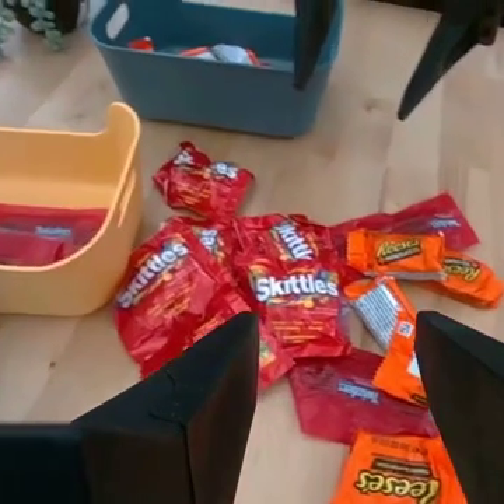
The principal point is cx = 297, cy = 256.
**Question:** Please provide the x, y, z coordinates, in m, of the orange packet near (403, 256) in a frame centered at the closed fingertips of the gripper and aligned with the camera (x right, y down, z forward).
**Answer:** (0.065, -0.019, 0.213)

